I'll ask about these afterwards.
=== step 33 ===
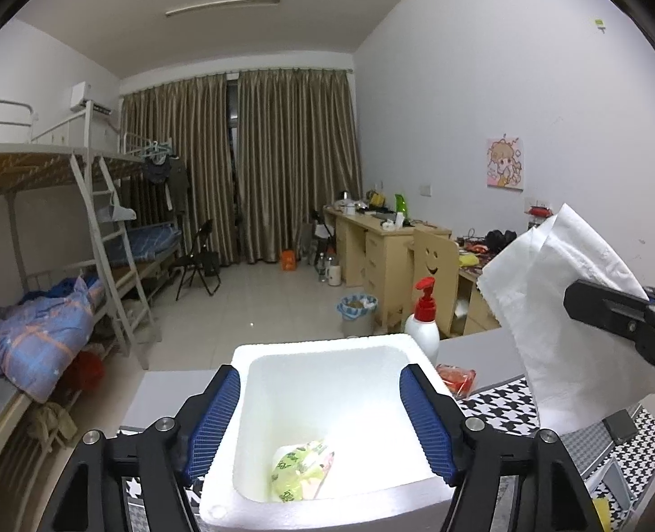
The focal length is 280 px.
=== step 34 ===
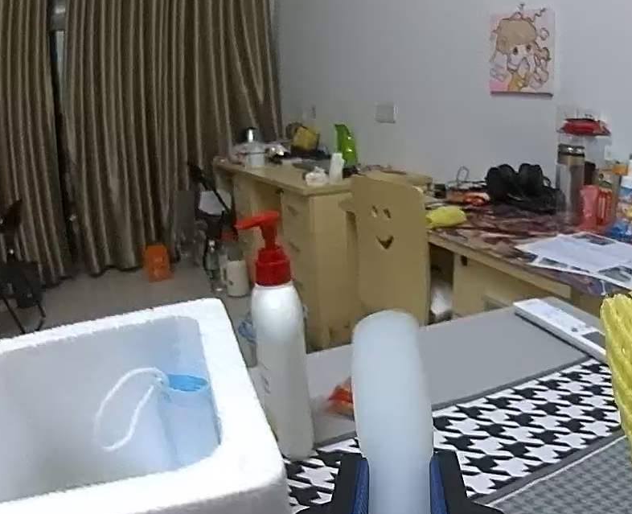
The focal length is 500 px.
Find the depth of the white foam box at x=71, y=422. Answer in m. Estimated at 0.28 m.
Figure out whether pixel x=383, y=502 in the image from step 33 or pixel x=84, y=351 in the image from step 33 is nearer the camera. It looks like pixel x=383, y=502 in the image from step 33 is nearer.
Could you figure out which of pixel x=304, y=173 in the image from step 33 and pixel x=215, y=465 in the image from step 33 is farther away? Pixel x=304, y=173 in the image from step 33 is deeper.
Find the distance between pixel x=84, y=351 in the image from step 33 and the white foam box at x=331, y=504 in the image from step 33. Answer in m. 2.02 m
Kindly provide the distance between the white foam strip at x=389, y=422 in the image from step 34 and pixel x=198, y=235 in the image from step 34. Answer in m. Around 3.42 m.
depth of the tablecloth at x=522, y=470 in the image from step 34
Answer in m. That's 0.35 m.
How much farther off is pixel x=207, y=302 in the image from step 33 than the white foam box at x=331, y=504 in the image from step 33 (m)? 2.42 m farther.
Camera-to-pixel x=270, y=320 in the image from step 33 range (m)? The camera is 2.20 m from pixel x=270, y=320 in the image from step 33.
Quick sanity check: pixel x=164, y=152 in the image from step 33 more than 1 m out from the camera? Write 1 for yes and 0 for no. 1
